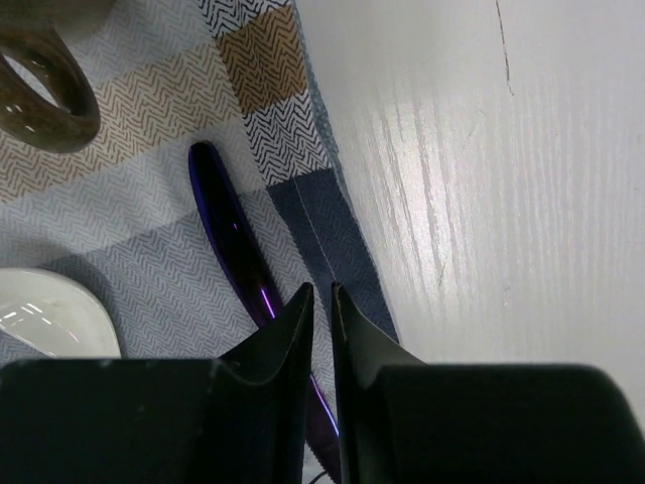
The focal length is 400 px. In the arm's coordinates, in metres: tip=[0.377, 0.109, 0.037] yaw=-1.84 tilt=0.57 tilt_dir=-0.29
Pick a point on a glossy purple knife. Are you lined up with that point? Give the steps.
Glossy purple knife: pixel (234, 244)
Where the gripper would land: (324, 273)
Error right in the picture ≈ -0.033 m
Error up in the picture ≈ 0.016 m
Picture right, in the arm's axes = (cos(yaw), sin(yaw)) = (cos(-1.84), sin(-1.84)) = (-0.266, -0.964)
Picture up, in the arm's axes = (-sin(yaw), cos(yaw)) = (0.964, -0.266)
Move = error right × picture right + error up × picture up = -0.033 × (-0.266, -0.964) + 0.016 × (0.964, -0.266) = (0.024, 0.028) m
Goal = tip + move = (0.377, 0.109) + (0.024, 0.028) = (0.401, 0.137) m
Distance to move = √(0.024² + 0.028²) = 0.037 m
Lined up (within 0.02 m)? 0.037 ≥ 0.02, so no
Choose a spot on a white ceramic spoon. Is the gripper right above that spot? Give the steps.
White ceramic spoon: pixel (50, 313)
Where the gripper would land: (324, 273)
Error right in the picture ≈ -0.108 m
Error up in the picture ≈ -0.010 m
Picture right, in the arm's axes = (cos(yaw), sin(yaw)) = (cos(-1.84), sin(-1.84)) = (-0.266, -0.964)
Picture up, in the arm's axes = (-sin(yaw), cos(yaw)) = (0.964, -0.266)
Move = error right × picture right + error up × picture up = -0.108 × (-0.266, -0.964) + (-0.010) × (0.964, -0.266) = (0.019, 0.107) m
Goal = tip + move = (0.377, 0.109) + (0.019, 0.107) = (0.396, 0.216) m
Distance to move = √(0.019² + 0.107²) = 0.109 m
Lined up (within 0.02 m)? 0.109 ≥ 0.02, so no
